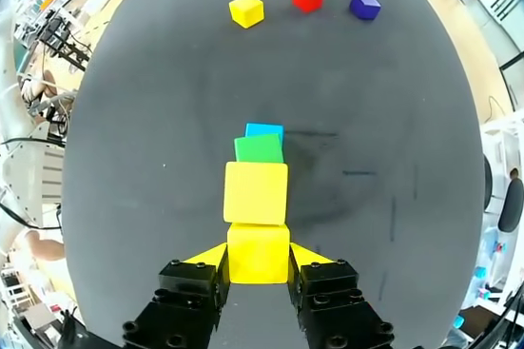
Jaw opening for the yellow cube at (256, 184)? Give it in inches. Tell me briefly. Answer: Edge to edge, the yellow cube at (256, 184) spans 1 inch.
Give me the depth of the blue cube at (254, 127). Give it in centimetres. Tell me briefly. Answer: The range from the camera to the blue cube at (254, 127) is 16 centimetres.
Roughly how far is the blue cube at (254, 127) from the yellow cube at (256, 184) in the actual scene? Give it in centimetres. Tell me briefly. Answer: The distance from the blue cube at (254, 127) to the yellow cube at (256, 184) is 8 centimetres.
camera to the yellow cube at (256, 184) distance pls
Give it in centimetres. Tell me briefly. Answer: The z-distance from the camera to the yellow cube at (256, 184) is 10 centimetres.
